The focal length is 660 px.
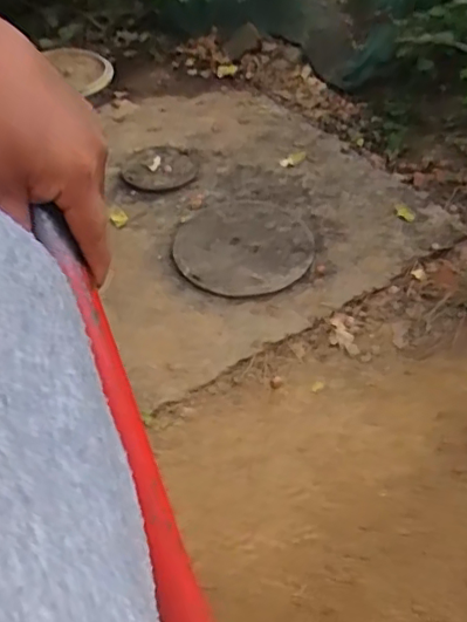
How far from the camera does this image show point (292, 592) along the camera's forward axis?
115.7 cm

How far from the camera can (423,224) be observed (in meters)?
1.791

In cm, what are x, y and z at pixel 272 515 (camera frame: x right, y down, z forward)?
(7.9, 41.8, 132.7)

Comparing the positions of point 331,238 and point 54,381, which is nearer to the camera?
point 54,381

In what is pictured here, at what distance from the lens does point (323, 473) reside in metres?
1.378

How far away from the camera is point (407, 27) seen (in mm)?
2043

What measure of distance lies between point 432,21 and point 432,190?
0.541m

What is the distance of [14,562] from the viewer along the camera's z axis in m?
0.182

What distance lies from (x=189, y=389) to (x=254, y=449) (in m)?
0.202

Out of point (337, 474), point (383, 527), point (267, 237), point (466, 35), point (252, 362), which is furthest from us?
point (466, 35)

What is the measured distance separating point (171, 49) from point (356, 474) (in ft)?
5.787

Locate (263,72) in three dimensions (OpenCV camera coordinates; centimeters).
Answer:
(10.7, -83.2, 231.6)

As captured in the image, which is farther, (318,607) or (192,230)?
(192,230)

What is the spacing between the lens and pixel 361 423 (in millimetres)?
1473

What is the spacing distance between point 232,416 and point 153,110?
1.234m

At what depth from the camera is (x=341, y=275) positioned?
170.1cm

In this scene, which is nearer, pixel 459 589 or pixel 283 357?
pixel 459 589

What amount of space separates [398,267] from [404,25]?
0.859m

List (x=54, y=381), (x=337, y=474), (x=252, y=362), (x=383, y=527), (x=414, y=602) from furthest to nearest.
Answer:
(x=252, y=362)
(x=337, y=474)
(x=383, y=527)
(x=414, y=602)
(x=54, y=381)

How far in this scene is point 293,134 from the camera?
2101 mm

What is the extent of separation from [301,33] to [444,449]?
162.7cm

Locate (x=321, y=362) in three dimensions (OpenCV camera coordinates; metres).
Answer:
(0.208, 0.122, 1.547)

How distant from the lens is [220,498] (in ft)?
4.508
